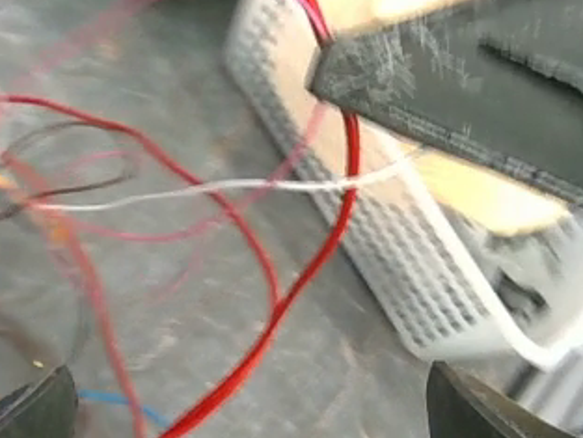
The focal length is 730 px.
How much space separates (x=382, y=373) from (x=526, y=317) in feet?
0.36

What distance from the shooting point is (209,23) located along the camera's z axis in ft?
1.91

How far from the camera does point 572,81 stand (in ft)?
0.53

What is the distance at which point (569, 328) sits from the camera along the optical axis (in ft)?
1.57

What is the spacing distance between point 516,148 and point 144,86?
374mm

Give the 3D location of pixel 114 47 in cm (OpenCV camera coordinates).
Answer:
(-12.1, -11.6, 50.4)

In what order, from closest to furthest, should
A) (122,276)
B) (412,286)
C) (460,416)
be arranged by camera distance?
1. (460,416)
2. (122,276)
3. (412,286)

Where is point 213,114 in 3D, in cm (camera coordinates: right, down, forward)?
(-5.7, -7.4, 53.1)

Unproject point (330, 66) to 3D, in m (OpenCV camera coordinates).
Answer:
(0.008, -0.033, 0.163)

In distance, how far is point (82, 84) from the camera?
0.47 m

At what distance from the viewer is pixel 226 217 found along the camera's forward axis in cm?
48.7

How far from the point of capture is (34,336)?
0.36 meters

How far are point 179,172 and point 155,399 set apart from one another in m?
0.16

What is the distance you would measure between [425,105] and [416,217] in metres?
0.30

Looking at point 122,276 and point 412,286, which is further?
point 412,286

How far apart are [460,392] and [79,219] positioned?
325mm

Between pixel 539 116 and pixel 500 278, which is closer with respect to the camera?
pixel 539 116

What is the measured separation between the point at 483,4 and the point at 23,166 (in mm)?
312

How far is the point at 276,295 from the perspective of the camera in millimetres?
478

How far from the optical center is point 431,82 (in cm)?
16.4

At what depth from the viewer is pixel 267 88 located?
0.53 meters

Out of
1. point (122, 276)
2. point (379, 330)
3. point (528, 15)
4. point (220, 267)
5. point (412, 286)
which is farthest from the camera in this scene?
point (379, 330)

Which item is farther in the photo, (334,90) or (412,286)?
(412,286)
